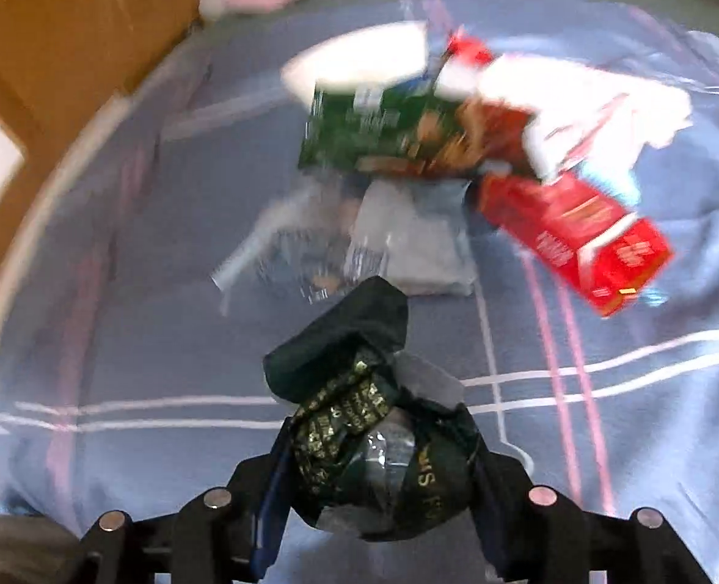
### What's the z-distance of the pink-white wrapper seen at [589, 99] from the camera (millimetres)? Return JSON.
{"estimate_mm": 157}

### Less than 560 millimetres between the lens and the blue blanket seen at [131, 313]? Return JSON.
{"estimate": true}

### Which sits further from the lens, the spot at [230, 30] or the dark crumpled wrapper seen at [363, 423]? Return JSON.
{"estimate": "spot at [230, 30]"}

### Give the depth of the red box seen at [577, 240] relative to the camera. I need it in millimetres. Return JSON.
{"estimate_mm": 150}

### what's the real distance the dark crumpled wrapper seen at [363, 423] to the green snack packet seen at [375, 130]
I need it in millimetres. Return JSON.
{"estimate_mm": 150}

### Determine whether the white cup seen at [357, 63] or the spot at [125, 138] is closer to the camera. Return JSON.
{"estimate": "white cup seen at [357, 63]"}

